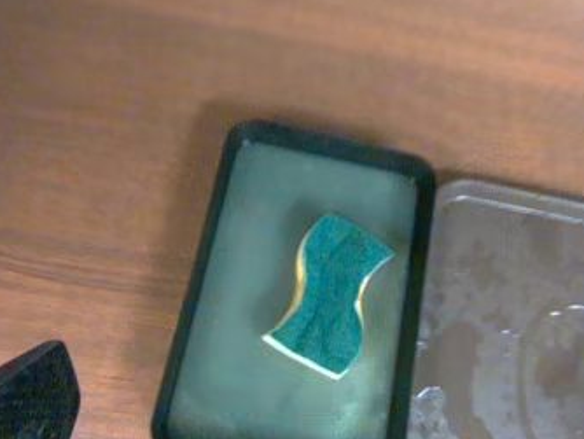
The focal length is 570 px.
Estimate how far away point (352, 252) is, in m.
0.472
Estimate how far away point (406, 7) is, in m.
0.615
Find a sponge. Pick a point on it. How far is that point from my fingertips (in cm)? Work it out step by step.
Where the fingertips would meet: pixel (354, 369), depth: about 9.5 cm
Sponge: pixel (341, 254), depth: about 47.0 cm
Forward = object depth - fingertip depth = 47.0 - 9.5 = 37.5 cm
Right of the fingertips: about -1.4 cm
Down from the fingertips: about 3.7 cm
Straight-line distance = sqrt(forward^2 + right^2 + down^2) = sqrt(37.5^2 + (-1.4)^2 + 3.7^2) = 37.7 cm
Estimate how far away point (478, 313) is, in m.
0.507
